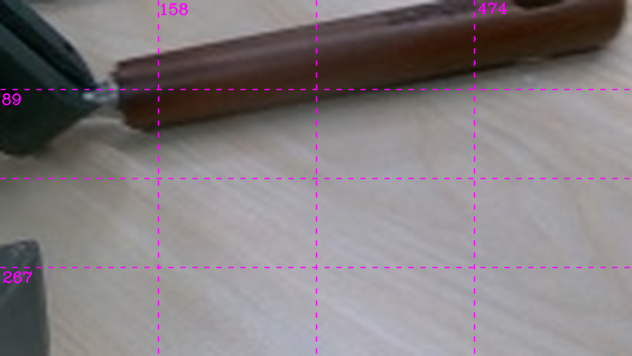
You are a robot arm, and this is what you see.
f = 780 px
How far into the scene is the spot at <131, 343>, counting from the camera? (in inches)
6 in.
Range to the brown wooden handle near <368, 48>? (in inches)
7 in.
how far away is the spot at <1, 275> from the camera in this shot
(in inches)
3 in.
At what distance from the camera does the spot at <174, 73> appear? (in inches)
7 in.
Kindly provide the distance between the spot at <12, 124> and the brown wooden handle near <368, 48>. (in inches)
3 in.
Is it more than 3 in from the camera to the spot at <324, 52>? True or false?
True.
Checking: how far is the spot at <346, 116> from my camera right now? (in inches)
8 in.
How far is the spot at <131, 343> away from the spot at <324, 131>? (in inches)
3 in.
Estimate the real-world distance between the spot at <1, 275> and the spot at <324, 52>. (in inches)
5 in.
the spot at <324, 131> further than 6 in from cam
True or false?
True.
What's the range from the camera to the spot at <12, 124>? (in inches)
7 in.
